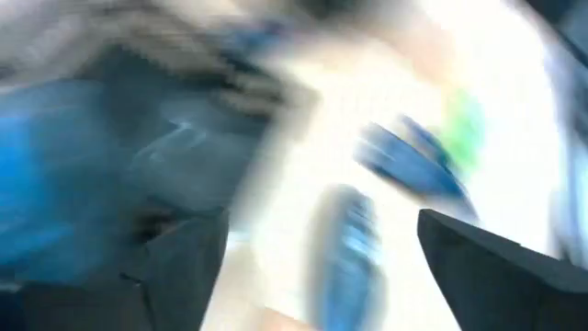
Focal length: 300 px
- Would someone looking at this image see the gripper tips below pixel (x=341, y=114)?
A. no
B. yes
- B
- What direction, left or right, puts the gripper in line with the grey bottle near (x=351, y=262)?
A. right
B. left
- A
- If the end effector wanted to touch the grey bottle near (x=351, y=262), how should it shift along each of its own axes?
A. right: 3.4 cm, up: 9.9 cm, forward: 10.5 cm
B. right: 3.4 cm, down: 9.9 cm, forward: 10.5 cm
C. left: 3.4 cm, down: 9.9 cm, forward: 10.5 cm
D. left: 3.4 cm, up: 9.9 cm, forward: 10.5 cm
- B
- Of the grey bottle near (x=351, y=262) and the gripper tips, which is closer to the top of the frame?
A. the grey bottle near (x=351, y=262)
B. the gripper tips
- B
